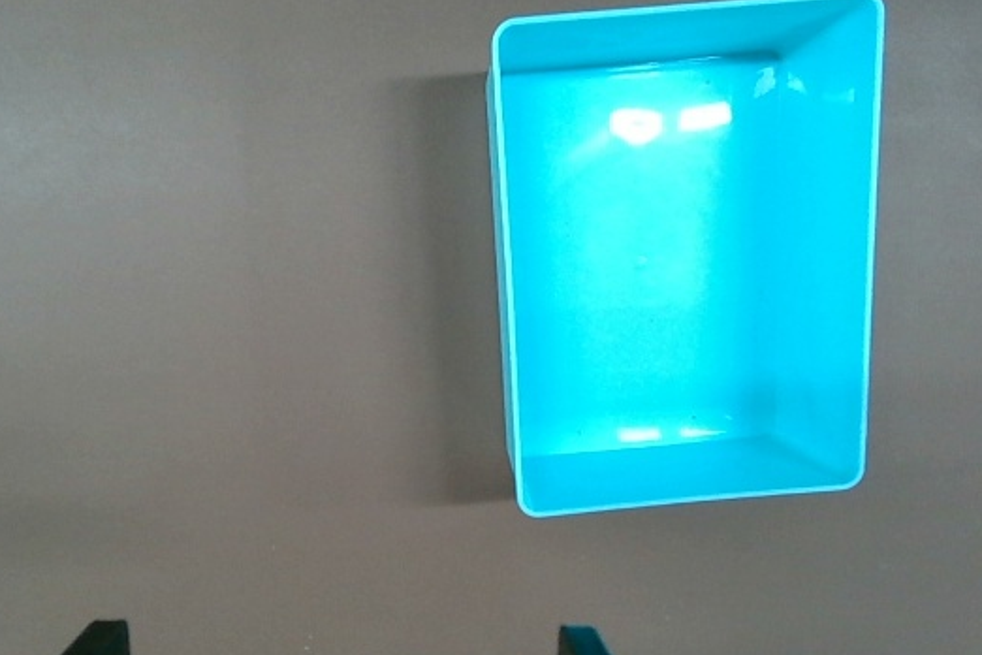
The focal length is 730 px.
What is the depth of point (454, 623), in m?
0.62
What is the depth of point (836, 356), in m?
0.51
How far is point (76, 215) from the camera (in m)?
0.55
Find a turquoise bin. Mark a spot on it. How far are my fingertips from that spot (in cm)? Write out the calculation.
Where the fingertips would meet: pixel (351, 640), depth ≈ 16.4 cm
Turquoise bin: pixel (685, 151), depth ≈ 55.0 cm
Forward = object depth - fingertip depth = 55.0 - 16.4 = 38.6 cm
Right of the fingertips ≈ 22.8 cm
Down from the fingertips ≈ -23.0 cm
Total distance = √(forward² + right² + down²) = √(38.6² + 22.8² + (-23.0)²) = 50.4 cm
